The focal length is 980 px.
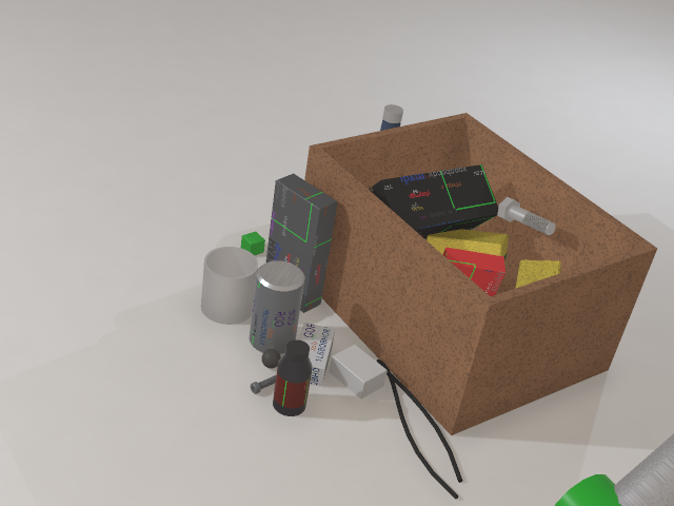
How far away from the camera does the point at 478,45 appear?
7.809 feet

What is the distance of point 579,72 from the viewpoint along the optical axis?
7.649 feet

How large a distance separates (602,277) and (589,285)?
0.078 feet

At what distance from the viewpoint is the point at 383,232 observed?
1317 millimetres

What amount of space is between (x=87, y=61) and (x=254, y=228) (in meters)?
0.667

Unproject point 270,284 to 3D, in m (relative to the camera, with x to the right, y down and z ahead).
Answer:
(-0.089, 0.041, 1.305)

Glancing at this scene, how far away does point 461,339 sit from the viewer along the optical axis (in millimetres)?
1229

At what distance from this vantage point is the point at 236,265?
1.443 m

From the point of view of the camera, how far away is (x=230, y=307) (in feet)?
4.580

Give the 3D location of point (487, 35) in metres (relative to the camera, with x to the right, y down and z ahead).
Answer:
(0.370, -0.537, 2.442)

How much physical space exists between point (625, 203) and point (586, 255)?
0.483 metres

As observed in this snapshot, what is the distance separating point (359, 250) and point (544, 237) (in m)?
0.298

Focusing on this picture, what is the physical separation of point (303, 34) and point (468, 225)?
98.9 cm

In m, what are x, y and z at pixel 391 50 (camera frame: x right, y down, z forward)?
(0.126, -0.472, 2.290)

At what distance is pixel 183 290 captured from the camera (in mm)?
1463

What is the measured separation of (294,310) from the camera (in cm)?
133.6

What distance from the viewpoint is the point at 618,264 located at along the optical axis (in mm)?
1290

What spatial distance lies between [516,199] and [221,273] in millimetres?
463
